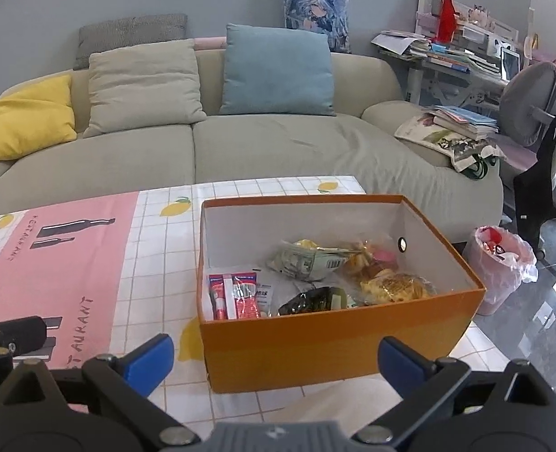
farther from camera (point column 247, row 165 vs point column 462, row 337) = Point column 247, row 165
farther from camera (point column 155, row 291 vs point column 485, row 210) = Point column 485, row 210
farther from camera (point column 311, row 376 vs point column 60, row 311) = Point column 60, row 311
range to point column 112, row 341 = 14 inches
est. distance point column 155, row 291 to point column 112, row 341 = 4 inches
